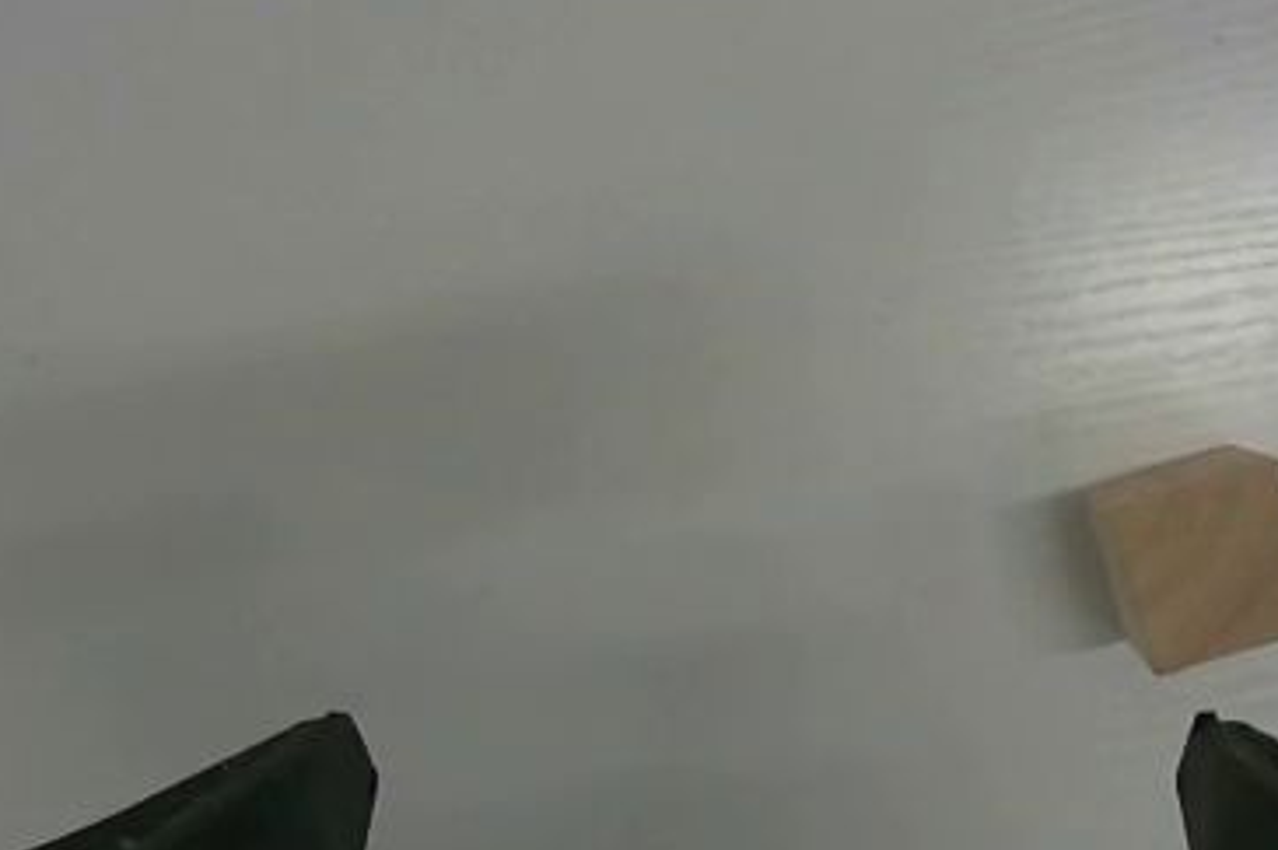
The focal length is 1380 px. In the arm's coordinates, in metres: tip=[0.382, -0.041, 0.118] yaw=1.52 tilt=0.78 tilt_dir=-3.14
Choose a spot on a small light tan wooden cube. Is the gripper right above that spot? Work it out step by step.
Small light tan wooden cube: pixel (1206, 557)
Where the gripper would land: (823, 622)
Error right in the image ≈ 0.064 m
Error up in the image ≈ 0.014 m
Image right, in the arm's axes = (cos(yaw), sin(yaw)) = (cos(1.52), sin(1.52)) = (0.051, 0.999)
Image up, in the arm's axes = (-sin(yaw), cos(yaw)) = (-0.999, 0.051)
Move = error right · image right + error up · image up = 0.064 · (0.051, 0.999) + 0.014 · (-0.999, 0.051) = (-0.011, 0.065) m
New position = tip + move = (0.382, -0.041) + (-0.011, 0.065) = (0.371, 0.024) m
Length of the move = √((-0.011)² + 0.065²) = 0.066 m
Lined up (within 0.02 m)? 0.066 ≥ 0.02, so no
